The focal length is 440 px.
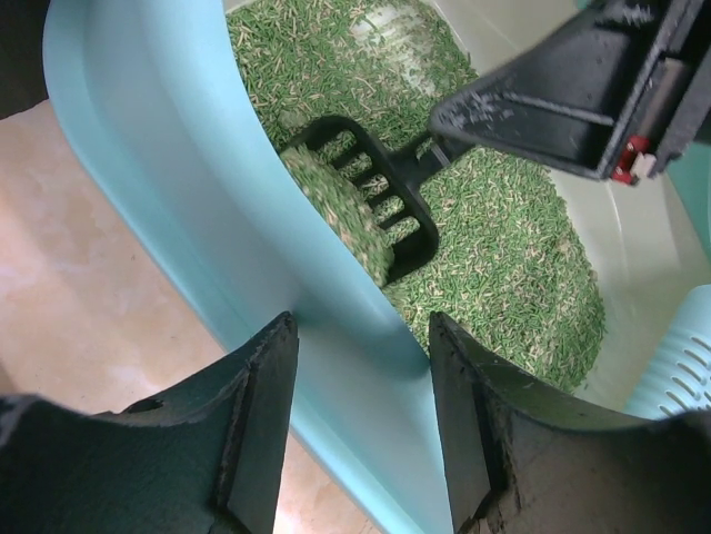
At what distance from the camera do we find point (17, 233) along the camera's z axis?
0.225m

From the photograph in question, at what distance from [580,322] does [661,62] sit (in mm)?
279

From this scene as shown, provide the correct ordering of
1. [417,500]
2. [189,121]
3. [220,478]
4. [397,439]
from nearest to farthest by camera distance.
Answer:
[220,478], [189,121], [397,439], [417,500]

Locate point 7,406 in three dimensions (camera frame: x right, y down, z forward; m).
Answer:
(-0.029, 0.011, 0.035)

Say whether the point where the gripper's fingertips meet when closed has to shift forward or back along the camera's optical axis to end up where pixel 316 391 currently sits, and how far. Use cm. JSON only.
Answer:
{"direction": "forward", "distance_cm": 2.5}

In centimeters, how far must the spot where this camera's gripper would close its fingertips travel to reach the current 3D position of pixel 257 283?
4.0

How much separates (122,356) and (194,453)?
214mm

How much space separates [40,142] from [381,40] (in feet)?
0.780

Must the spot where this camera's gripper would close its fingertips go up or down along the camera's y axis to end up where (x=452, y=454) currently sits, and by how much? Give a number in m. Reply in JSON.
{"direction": "down", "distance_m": 0.028}

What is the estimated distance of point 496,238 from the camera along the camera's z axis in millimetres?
350

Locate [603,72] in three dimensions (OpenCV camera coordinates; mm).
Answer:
(98, -79, 174)

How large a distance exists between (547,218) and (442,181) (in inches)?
4.83

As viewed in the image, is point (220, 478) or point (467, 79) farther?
point (467, 79)

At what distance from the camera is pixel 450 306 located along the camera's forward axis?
0.322 meters

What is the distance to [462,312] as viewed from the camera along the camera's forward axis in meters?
0.329

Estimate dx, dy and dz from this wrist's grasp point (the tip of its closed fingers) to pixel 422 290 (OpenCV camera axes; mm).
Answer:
(42, -3, 158)

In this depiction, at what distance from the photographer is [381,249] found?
0.854 ft

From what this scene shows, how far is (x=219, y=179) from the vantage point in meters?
0.129

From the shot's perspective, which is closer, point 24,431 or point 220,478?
point 24,431

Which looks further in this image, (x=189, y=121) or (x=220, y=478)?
(x=189, y=121)

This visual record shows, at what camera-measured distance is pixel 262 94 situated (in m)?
0.280

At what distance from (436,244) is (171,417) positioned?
0.198m

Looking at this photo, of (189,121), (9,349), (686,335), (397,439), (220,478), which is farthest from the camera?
(686,335)

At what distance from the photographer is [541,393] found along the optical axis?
81mm

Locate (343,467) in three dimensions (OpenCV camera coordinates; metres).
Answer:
(-0.007, 0.085, 0.183)

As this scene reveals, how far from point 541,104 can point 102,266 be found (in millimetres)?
239

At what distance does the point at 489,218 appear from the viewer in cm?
34.6
